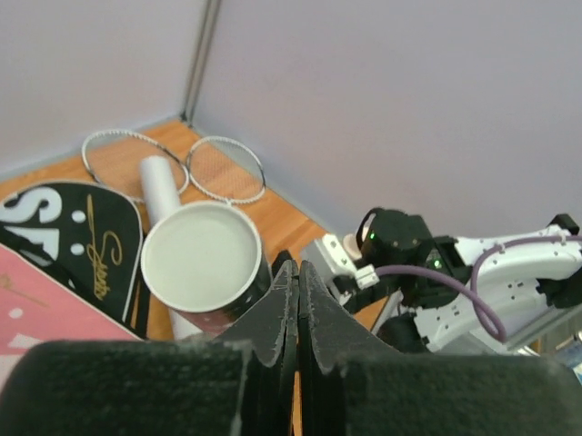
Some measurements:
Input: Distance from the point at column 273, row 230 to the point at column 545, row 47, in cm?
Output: 61.5
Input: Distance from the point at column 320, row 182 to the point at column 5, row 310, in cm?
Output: 68.5
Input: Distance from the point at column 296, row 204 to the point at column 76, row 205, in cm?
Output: 52.1
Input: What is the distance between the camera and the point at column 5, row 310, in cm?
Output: 55.2
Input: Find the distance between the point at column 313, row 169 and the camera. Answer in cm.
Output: 99.2
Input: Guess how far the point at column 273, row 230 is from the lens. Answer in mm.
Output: 896
